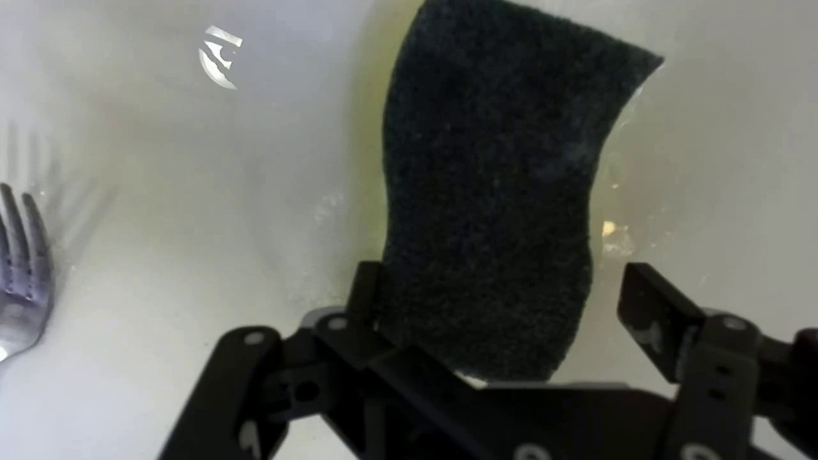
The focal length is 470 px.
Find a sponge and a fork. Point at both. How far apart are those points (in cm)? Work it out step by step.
Sponge: pixel (515, 82), depth ≈ 13.5 cm
Fork: pixel (27, 266), depth ≈ 15.4 cm
Gap in the image plane ≈ 16.5 cm
Depth gap = 15.4 - 13.5 = 1.9 cm
Total distance = √(gap in the image plane² + depth gap²) = √(16.5² + 1.9²) = 16.6 cm
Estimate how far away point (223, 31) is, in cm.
14.5
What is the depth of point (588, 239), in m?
0.15
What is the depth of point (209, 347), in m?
0.17
